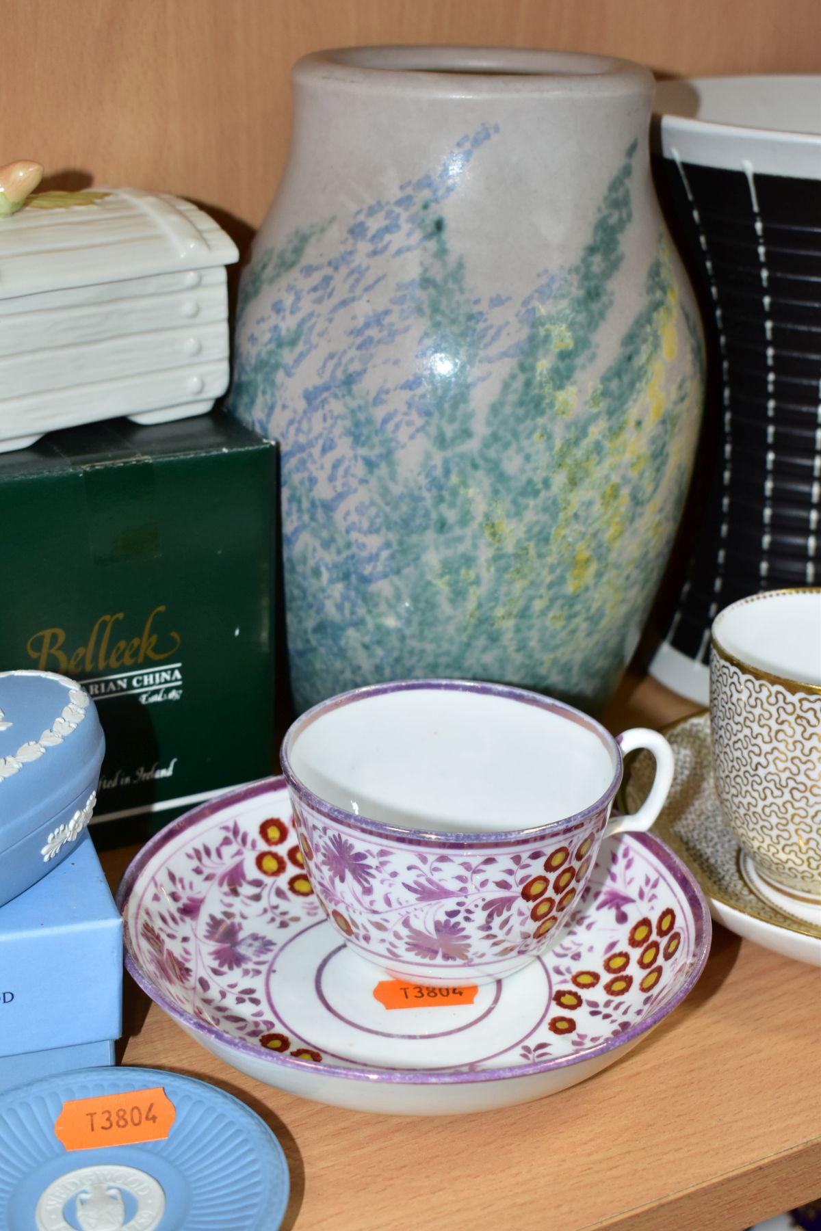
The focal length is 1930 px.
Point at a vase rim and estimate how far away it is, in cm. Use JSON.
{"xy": [473, 70], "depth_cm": 55.7}
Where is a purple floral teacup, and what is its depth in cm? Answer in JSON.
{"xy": [454, 820], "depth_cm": 52.2}
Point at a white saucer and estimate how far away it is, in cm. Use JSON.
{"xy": [335, 1004], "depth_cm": 47.6}
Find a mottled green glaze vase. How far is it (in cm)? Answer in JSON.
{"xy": [471, 367], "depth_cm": 50.1}
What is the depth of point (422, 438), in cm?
50.6
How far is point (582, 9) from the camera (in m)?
0.64
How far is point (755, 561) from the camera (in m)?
0.61
